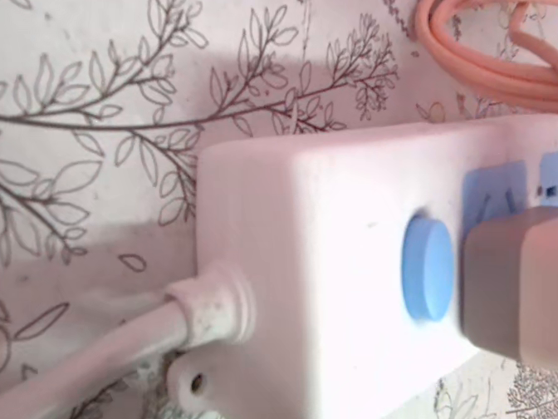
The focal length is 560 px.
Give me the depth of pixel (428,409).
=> It's about 17.4cm away.
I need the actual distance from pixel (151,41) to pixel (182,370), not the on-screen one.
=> Around 5.7cm.
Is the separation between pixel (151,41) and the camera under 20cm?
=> yes
